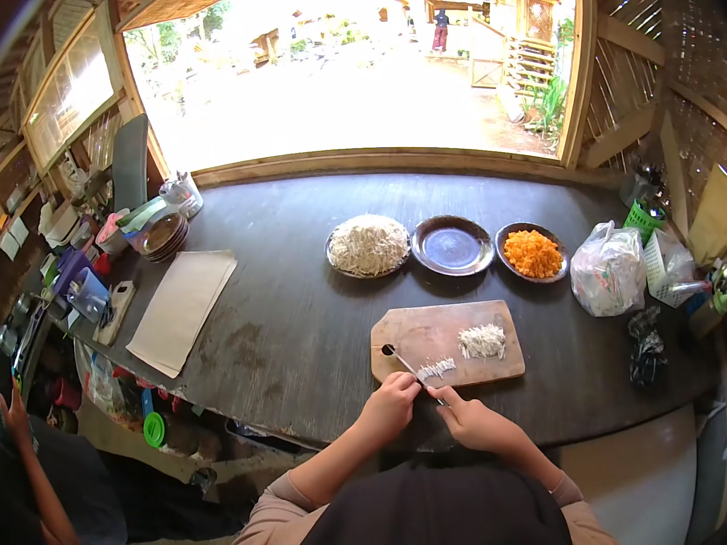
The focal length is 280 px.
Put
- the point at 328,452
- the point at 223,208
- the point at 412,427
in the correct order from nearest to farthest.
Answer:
the point at 328,452, the point at 412,427, the point at 223,208

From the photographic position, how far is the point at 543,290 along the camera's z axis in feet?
1.682

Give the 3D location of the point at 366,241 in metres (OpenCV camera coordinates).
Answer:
(0.006, -0.064, 0.579)

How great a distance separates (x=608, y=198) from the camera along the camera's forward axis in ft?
2.294

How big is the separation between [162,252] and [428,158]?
90.6 cm

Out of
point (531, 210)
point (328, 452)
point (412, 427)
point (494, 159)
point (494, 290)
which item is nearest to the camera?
point (328, 452)

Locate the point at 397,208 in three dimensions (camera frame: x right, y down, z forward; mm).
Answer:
(92, -172, 738)

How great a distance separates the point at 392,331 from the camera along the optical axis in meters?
0.493

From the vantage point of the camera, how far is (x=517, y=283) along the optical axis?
53.9 cm

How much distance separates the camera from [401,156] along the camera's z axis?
85.9 centimetres

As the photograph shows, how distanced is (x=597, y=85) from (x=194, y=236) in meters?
1.494

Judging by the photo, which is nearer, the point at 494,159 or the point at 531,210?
the point at 531,210

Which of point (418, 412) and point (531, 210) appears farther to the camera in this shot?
point (531, 210)

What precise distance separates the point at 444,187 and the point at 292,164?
21.23 inches

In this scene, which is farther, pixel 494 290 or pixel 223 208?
pixel 223 208

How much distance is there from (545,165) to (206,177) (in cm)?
130.6

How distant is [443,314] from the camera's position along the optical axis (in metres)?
0.503

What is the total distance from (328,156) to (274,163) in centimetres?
20.8

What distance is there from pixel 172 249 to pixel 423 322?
2.559ft

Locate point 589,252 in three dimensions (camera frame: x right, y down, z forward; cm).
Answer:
(45.3, -4.0, 43.1)

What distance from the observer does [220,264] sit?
69.0 cm

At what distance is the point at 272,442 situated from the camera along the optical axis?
3.107 ft

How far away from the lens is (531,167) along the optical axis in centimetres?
76.3
